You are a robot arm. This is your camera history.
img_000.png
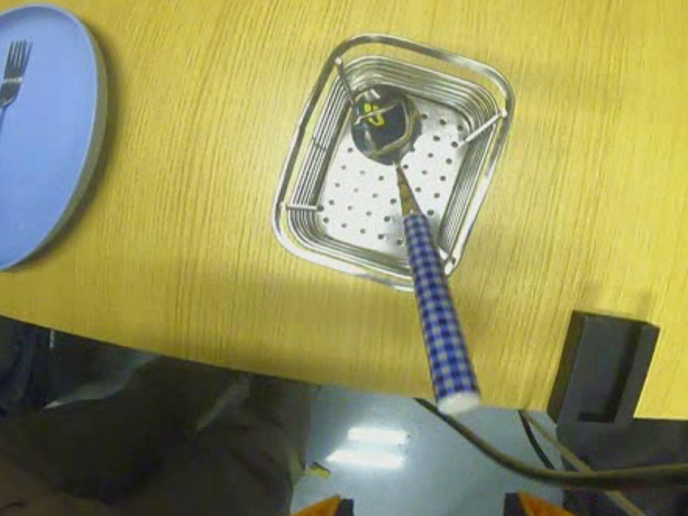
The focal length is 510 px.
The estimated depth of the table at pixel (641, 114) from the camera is 26.3 centimetres.
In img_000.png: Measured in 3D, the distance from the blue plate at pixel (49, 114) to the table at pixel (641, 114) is 38.7 centimetres.
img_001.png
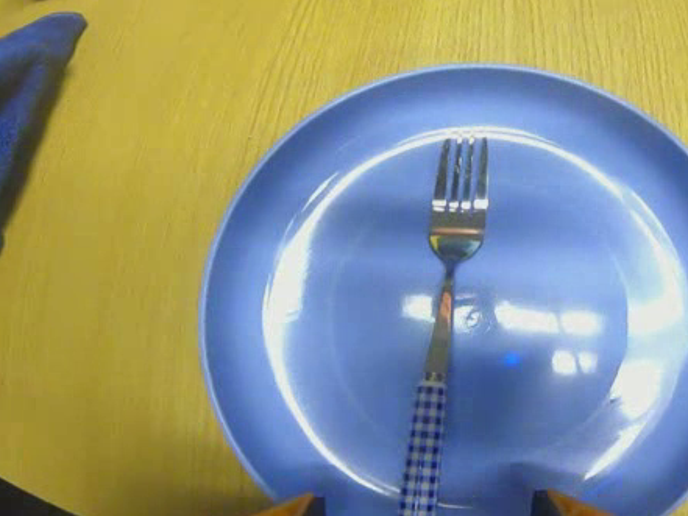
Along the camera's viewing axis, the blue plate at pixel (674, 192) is 16.7 centimetres out.
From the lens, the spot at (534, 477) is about 16.4 centimetres away.
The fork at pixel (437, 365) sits 17.6 centimetres from the camera.
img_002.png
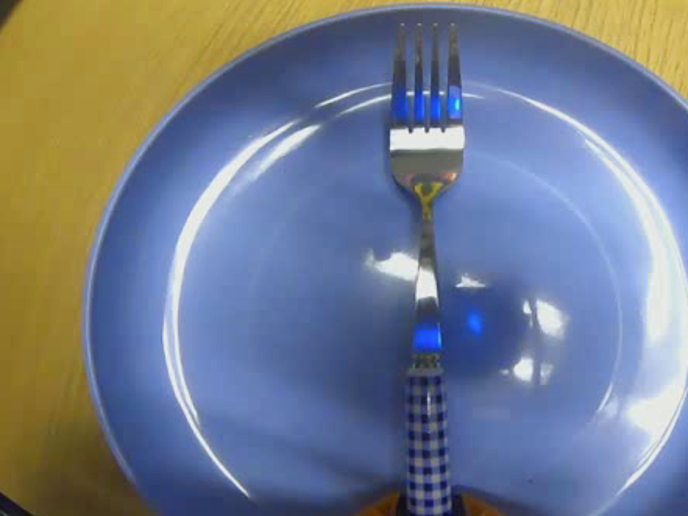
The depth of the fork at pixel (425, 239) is 14.6 centimetres.
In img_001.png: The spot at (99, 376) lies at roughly 22.9 centimetres from the camera.
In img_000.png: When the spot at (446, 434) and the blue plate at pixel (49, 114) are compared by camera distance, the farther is the spot at (446, 434).
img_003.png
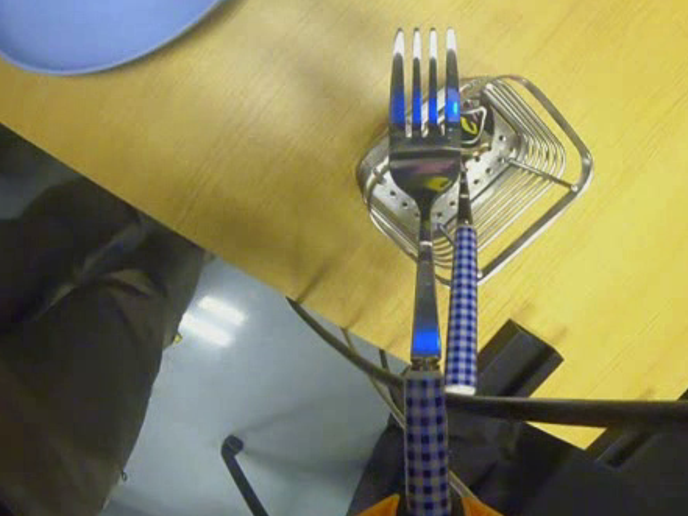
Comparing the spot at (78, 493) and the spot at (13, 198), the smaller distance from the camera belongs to the spot at (78, 493).
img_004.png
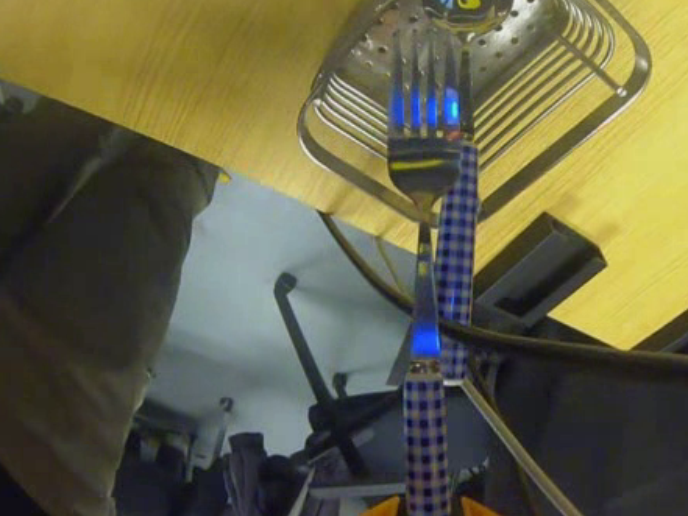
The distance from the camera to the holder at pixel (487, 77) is 22.5 centimetres.
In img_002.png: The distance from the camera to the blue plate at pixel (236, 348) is 15.6 centimetres.
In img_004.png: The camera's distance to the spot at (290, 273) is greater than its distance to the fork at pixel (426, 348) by 115.0 centimetres.
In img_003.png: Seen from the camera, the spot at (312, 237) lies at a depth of 33.3 centimetres.
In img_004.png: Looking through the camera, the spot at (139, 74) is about 24.6 centimetres away.
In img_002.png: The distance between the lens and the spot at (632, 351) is 13.5 centimetres.
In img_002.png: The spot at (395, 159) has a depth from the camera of 14.7 centimetres.
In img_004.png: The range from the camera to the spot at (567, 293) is 29.5 centimetres.
